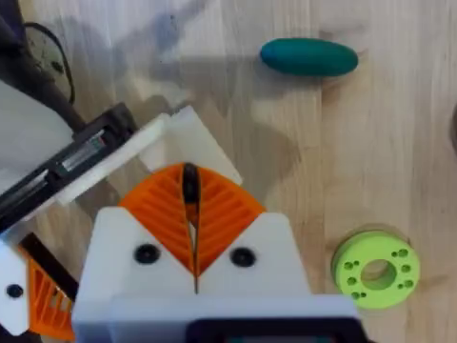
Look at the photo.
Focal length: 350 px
the vegetable measured width: 33 mm
the vegetable longest dimension: 89 mm
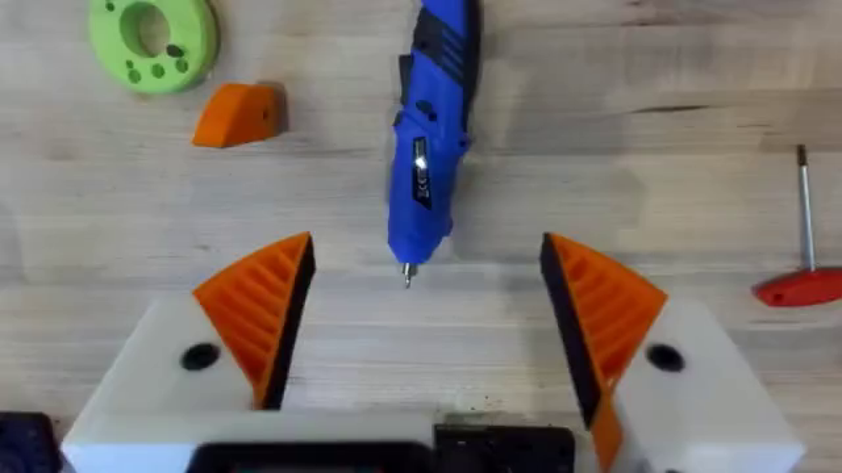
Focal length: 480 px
the wedge measured width: 42 mm
